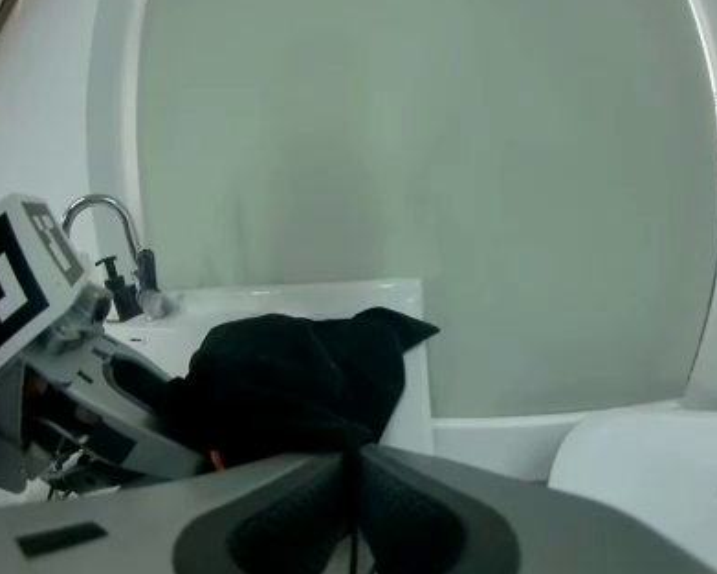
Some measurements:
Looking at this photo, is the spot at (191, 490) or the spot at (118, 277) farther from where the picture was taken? spot at (118, 277)
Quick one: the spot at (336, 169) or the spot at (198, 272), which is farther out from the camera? spot at (198, 272)
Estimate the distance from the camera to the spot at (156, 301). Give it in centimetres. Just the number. 46.0
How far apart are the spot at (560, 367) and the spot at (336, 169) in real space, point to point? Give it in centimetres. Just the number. 66.3
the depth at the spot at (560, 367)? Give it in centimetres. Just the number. 54.7
